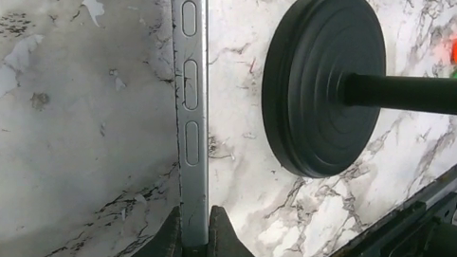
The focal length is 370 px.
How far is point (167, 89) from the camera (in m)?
0.158
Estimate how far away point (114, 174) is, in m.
0.149
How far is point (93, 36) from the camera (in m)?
0.132
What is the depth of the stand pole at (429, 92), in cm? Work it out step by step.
Actual size ≈ 1.7 cm
Opposite edges: (428, 112), (430, 78)
Size in pixels = √((430 − 428)² + (112 − 78)²) = 34 px
Depth = focal length × actual size / size in pixels = 370 × 1.7 / 34 = 18.5 cm
